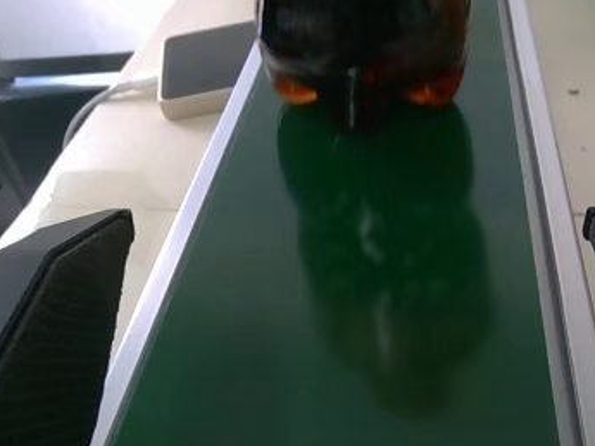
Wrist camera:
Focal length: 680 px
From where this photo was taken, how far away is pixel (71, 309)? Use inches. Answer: ~3.1 in
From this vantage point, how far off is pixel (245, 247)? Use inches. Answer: ~6.8 in
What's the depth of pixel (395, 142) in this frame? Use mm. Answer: ~195 mm
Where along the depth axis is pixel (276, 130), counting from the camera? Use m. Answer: ~0.211 m
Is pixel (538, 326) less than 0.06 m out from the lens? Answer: No
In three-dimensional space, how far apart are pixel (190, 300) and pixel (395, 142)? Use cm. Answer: ~7.6 cm
